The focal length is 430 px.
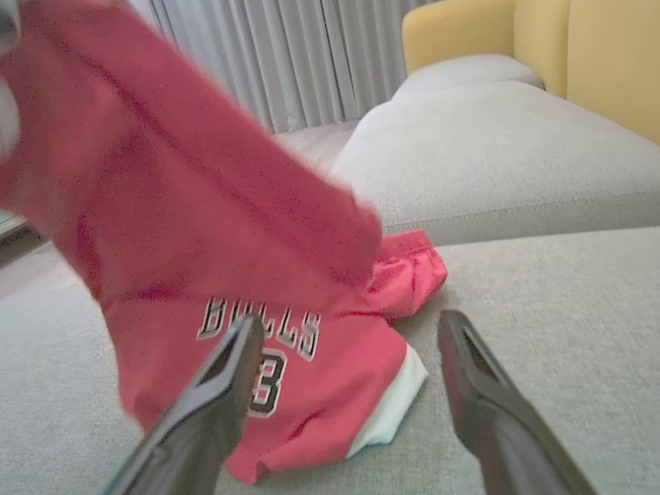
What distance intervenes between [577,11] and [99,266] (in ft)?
4.82

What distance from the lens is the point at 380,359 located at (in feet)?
0.69

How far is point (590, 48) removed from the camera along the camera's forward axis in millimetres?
1117

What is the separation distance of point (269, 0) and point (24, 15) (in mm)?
3852

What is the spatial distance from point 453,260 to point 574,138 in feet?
1.43

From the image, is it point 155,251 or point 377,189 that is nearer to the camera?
point 155,251

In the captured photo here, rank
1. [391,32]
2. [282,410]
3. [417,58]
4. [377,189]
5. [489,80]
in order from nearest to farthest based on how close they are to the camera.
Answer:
[282,410], [377,189], [489,80], [417,58], [391,32]

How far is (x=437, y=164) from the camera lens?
66.6 cm

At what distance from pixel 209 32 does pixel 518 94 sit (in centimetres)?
331.9

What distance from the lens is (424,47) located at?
2711 millimetres

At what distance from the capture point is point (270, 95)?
12.599 ft

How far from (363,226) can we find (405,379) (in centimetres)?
8.2

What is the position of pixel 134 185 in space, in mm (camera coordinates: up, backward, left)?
(27, -196, 86)

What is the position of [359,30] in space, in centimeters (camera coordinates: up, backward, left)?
(166.1, -347.7, -22.5)

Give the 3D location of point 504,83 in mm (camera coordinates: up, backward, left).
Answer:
(491, -1326, -525)

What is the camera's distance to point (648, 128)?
30.13 inches

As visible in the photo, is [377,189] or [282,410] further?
[377,189]

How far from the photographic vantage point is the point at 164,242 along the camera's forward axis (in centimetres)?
20.6

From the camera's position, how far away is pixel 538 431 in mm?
68

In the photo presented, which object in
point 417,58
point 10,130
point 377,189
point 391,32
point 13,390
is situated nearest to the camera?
point 10,130

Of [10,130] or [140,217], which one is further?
[140,217]

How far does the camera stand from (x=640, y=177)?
1.736 feet

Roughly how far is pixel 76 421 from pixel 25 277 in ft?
6.19
